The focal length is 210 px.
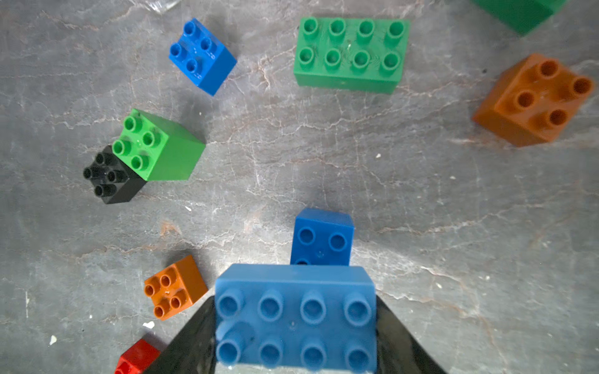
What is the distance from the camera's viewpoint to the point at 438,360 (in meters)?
0.138

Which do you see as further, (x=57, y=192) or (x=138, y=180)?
(x=57, y=192)

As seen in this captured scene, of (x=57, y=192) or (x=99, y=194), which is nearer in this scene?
(x=99, y=194)

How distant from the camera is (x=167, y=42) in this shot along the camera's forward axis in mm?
170

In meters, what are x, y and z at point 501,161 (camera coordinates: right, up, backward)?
(0.127, 0.014, -0.128)

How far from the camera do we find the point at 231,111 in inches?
6.33

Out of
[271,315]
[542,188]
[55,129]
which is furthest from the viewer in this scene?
[55,129]

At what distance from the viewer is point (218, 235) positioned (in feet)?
0.547

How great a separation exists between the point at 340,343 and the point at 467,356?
4.70 inches

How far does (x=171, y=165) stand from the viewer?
0.473 feet

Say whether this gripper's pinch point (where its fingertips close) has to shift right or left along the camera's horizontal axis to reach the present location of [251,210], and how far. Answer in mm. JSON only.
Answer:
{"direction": "left", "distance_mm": 33}

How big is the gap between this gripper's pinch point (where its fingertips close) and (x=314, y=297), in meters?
0.022

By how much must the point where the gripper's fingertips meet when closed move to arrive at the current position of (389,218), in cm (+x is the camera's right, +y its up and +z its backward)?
(6.4, 3.0, -4.6)

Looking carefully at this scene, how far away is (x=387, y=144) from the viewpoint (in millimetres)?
140

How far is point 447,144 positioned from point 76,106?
30.4 centimetres

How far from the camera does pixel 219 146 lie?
0.164 metres

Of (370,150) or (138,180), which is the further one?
(138,180)

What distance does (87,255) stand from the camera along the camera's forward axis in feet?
0.635

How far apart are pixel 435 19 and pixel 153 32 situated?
210mm

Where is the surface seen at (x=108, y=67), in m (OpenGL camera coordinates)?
(-0.161, 0.097, -0.182)

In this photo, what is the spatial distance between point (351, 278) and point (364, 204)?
0.224 feet

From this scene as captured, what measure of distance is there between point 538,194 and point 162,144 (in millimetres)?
228

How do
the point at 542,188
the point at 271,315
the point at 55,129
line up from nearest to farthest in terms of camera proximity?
the point at 271,315
the point at 542,188
the point at 55,129

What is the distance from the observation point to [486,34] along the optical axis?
12.7 centimetres

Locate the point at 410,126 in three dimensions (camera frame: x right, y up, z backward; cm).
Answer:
(7.6, 3.6, -13.7)

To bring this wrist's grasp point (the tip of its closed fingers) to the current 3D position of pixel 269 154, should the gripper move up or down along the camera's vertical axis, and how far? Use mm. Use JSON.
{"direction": "up", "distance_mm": 73}

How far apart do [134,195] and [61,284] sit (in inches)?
4.75
